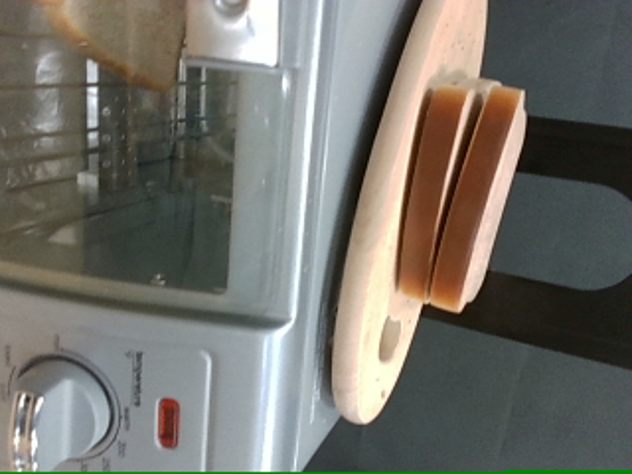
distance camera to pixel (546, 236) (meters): 0.48
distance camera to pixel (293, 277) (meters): 0.20
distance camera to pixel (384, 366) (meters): 0.26
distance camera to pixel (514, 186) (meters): 0.48
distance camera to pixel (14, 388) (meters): 0.20
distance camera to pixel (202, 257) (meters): 0.21
